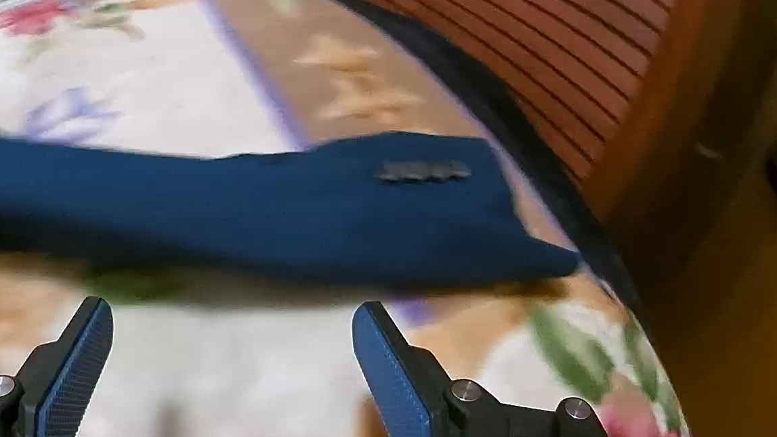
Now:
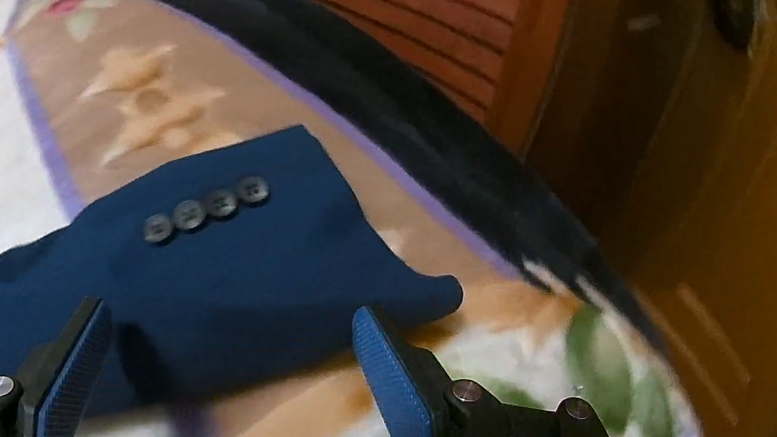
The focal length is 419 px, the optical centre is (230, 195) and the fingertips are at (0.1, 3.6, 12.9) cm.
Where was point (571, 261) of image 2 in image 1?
[625, 298]
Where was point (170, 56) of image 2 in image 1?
[376, 58]
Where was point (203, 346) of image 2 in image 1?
[417, 255]
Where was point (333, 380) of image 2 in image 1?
[499, 302]
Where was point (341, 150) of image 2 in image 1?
[502, 166]
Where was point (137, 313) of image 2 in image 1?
[367, 222]
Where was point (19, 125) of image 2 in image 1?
[230, 63]
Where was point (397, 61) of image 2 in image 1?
[528, 123]
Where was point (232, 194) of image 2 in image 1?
[445, 165]
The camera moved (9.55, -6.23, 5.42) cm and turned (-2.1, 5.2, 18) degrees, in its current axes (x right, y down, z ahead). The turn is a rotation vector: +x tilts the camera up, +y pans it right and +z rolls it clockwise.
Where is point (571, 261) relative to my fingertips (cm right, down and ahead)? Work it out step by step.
Same point in image 1: (625, 298)
Lens distortion: too large to triangulate
Depth ≈ 16.9 cm
Right of the camera ≈ 18.5 cm
Down from the camera ≈ 3.6 cm
Offset = (right, down, depth) − fingertips = (18.5, 3.6, 16.9) − (0.1, 3.6, 12.9) = (18.4, 0.0, 4.0) cm
If I closed now, would that point be between the fingertips? no
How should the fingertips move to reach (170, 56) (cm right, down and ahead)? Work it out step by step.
Same point in image 1: (376, 58)
Lens distortion: too large to triangulate
Depth ≈ 29.4 cm
Right of the camera ≈ -4.5 cm
Down from the camera ≈ -10.3 cm
Offset = (right, down, depth) − fingertips = (-4.5, -10.3, 29.4) − (0.1, 3.6, 12.9) = (-4.6, -13.9, 16.5) cm
If I closed now, would that point be between the fingertips? no
